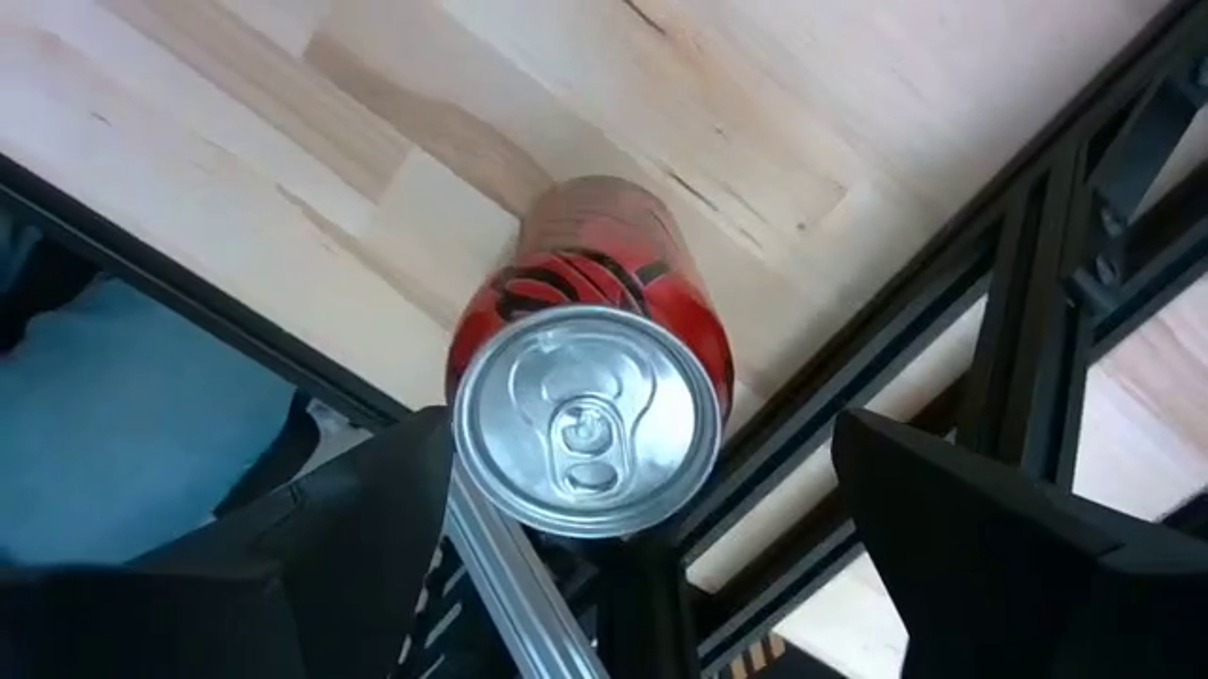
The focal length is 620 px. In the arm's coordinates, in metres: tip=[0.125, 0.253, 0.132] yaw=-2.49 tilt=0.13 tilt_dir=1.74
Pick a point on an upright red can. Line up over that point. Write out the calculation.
Upright red can: pixel (589, 419)
Going straight down, the gripper lands at: (657, 392)
Error right in the picture ≈ -0.013 m
Error up in the picture ≈ -0.005 m
Picture right, in the arm's axes = (cos(yaw), sin(yaw)) = (cos(-2.49), sin(-2.49)) = (-0.795, -0.606)
Picture up, in the arm's axes = (-sin(yaw), cos(yaw)) = (0.606, -0.795)
Move = error right × picture right + error up × picture up = -0.013 × (-0.795, -0.606) + (-0.005) × (0.606, -0.795) = (0.007, 0.012) m
New position = tip + move = (0.125, 0.253) + (0.007, 0.012) = (0.132, 0.265) m
Distance to move = √(0.007² + 0.012²) = 0.014 m
Lined up before moving (within 0.02 m)? 0.014 < 0.02, so yes
